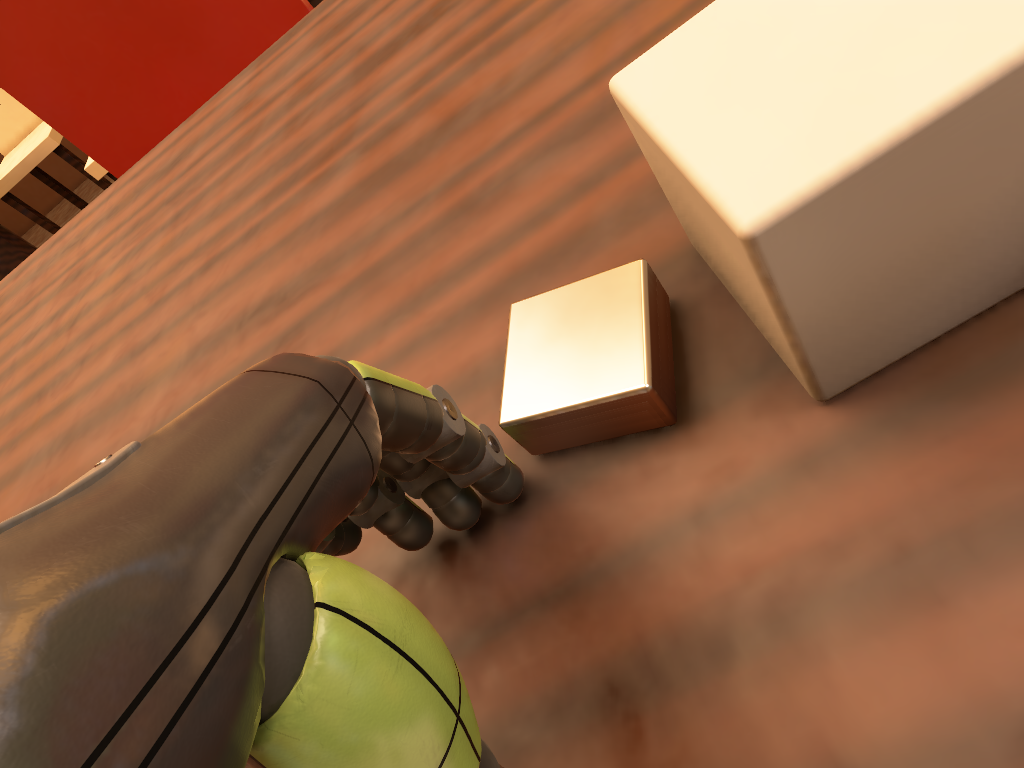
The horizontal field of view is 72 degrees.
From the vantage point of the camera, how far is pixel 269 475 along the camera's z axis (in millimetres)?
101

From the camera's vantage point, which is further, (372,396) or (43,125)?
(43,125)

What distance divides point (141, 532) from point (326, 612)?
26 millimetres

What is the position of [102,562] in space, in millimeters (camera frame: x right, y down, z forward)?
(-44, 19, 74)

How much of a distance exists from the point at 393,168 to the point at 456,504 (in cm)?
23.9

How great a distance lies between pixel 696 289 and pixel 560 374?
5.6 cm

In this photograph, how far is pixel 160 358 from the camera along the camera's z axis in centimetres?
42.4

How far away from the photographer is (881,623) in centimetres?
15.1

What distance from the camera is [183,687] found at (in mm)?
72

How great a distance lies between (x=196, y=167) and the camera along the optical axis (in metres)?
0.584

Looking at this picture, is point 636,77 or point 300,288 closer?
point 636,77

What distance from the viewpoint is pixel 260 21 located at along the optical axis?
1138 millimetres

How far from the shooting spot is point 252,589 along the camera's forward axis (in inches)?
3.40

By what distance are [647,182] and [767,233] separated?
0.457 feet

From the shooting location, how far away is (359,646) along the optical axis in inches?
3.68

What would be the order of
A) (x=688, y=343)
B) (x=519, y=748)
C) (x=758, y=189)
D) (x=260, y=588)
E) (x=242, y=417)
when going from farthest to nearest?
(x=688, y=343) → (x=519, y=748) → (x=758, y=189) → (x=242, y=417) → (x=260, y=588)

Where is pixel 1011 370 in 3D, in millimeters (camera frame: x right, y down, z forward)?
(117, -3, 164)

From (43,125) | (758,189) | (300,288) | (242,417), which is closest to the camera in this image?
(242,417)

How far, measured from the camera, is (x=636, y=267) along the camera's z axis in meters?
0.216

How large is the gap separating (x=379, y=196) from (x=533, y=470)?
21.8 cm

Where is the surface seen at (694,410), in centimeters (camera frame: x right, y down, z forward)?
(5.3, 0.8, 20.4)

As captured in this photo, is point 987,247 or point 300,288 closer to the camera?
point 987,247

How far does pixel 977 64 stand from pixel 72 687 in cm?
16.4
